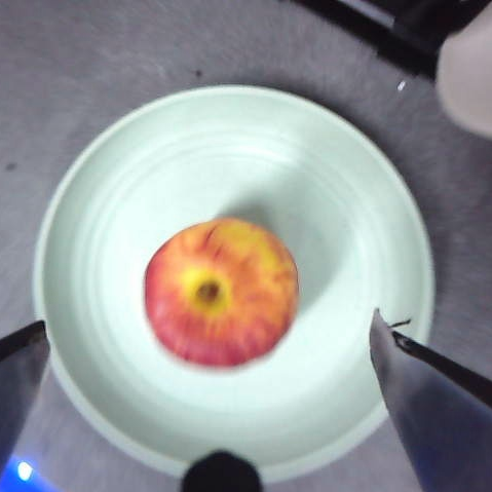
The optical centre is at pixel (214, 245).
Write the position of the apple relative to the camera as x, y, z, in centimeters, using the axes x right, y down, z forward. (0.3, 1.5, 18.5)
